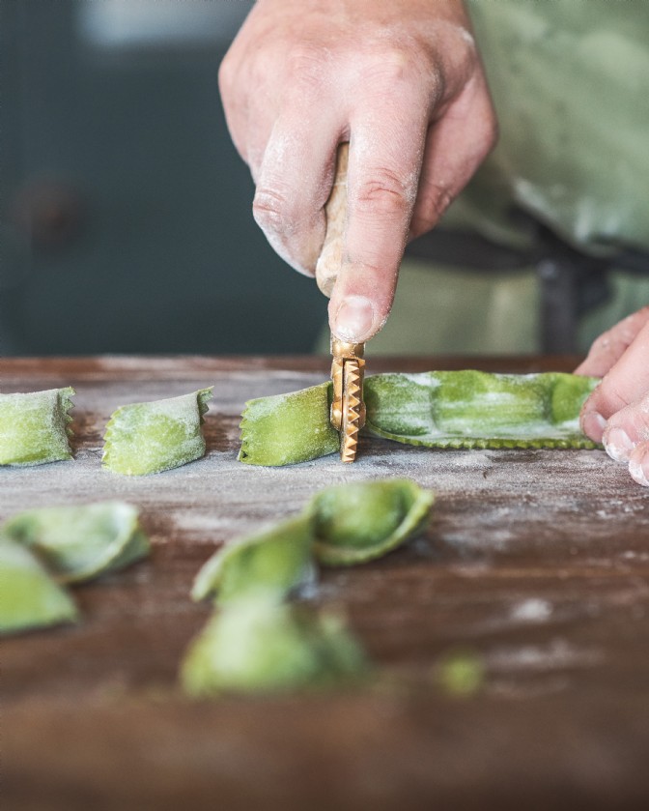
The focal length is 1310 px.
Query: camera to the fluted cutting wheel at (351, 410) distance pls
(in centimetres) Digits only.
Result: 45.7
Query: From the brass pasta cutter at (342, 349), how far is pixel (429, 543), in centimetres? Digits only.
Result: 8.0
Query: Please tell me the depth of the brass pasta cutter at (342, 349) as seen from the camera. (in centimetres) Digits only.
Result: 44.5
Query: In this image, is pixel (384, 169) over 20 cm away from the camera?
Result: yes
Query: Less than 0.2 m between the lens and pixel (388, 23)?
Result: no
